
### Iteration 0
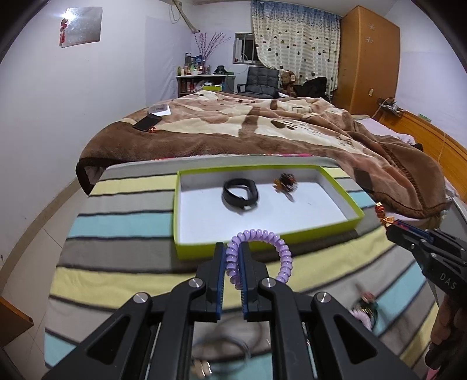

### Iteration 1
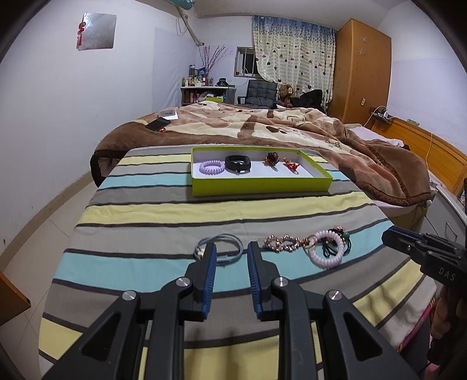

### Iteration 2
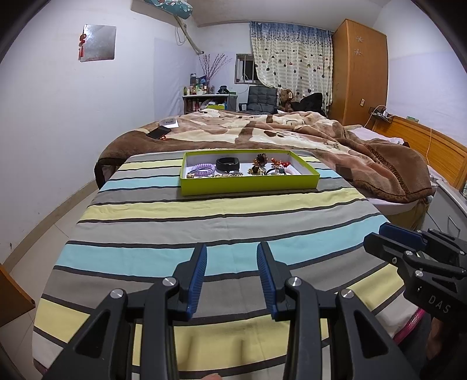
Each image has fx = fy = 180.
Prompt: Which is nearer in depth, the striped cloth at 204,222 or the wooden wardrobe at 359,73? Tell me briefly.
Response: The striped cloth is closest.

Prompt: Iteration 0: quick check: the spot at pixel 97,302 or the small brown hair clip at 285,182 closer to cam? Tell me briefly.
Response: Going with the spot at pixel 97,302.

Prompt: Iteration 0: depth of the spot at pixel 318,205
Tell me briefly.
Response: The depth is 28.6 centimetres.

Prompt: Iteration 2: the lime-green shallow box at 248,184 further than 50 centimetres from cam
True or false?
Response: false

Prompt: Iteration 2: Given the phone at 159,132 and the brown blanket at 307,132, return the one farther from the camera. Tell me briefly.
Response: The brown blanket.

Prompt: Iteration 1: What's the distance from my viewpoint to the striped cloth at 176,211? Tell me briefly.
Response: I'd say 25.7 centimetres.

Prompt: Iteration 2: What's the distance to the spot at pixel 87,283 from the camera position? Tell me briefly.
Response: It's about 14.4 centimetres away.

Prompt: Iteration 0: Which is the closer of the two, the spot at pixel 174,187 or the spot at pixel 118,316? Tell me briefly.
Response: Looks like the spot at pixel 118,316.

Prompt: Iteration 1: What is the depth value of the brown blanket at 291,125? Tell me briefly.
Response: Looks like 112.8 centimetres.

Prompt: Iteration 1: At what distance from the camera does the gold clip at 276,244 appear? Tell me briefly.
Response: The camera is 21.8 centimetres from the gold clip at 276,244.

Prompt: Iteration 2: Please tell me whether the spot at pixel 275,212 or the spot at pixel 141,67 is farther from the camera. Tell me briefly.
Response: It would be the spot at pixel 141,67.

